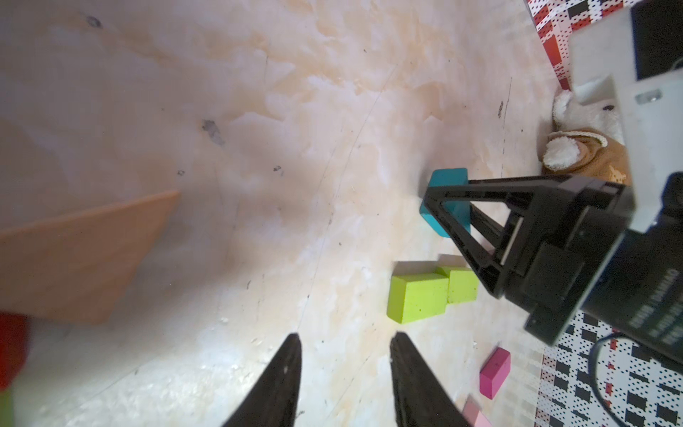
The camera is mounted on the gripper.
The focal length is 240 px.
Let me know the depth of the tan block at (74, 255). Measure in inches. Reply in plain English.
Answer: Around 2.4 inches.
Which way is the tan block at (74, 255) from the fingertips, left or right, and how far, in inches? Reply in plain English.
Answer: Best guess: 2.7 inches to the left.
